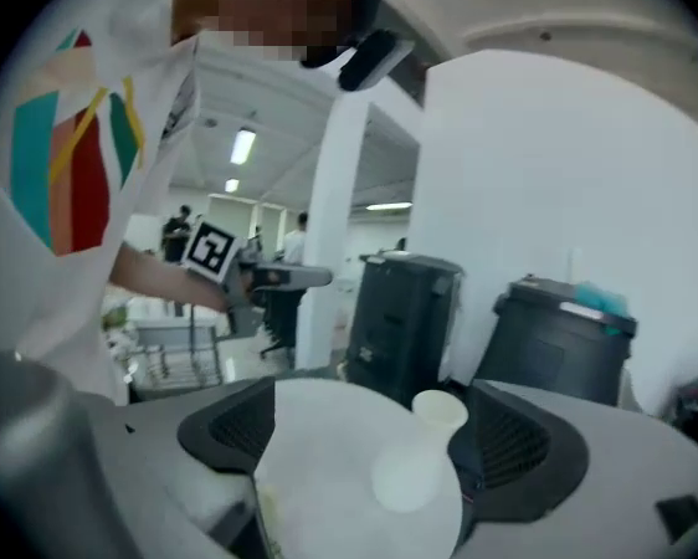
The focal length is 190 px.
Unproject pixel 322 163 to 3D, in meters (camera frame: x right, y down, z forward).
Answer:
(-0.218, -0.897, 1.335)

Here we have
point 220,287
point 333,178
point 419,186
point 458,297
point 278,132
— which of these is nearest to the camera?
point 220,287

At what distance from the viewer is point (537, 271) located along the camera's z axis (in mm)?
860

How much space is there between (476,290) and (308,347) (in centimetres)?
138.8

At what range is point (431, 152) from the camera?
61.55 inches

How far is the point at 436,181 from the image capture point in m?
1.52

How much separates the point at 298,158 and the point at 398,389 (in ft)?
11.78

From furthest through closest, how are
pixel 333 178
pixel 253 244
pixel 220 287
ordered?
pixel 333 178
pixel 253 244
pixel 220 287

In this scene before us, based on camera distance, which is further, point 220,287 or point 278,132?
point 278,132

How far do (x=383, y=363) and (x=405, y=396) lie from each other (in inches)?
9.77

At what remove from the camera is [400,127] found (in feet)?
4.96

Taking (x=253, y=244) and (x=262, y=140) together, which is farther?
(x=262, y=140)

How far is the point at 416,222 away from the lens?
170.4cm

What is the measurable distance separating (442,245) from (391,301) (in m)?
0.84

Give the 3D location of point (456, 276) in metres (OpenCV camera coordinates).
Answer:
(0.600, -0.021, 0.953)

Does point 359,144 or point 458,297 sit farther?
point 359,144

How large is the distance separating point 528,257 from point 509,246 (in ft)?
0.49

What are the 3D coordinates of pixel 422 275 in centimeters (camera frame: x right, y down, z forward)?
(35.3, -2.3, 85.7)

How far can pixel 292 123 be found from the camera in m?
2.05

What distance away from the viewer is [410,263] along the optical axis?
2.854 feet

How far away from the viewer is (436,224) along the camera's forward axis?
1518mm

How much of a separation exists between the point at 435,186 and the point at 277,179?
147.09 inches

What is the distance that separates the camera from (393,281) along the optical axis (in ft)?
3.21
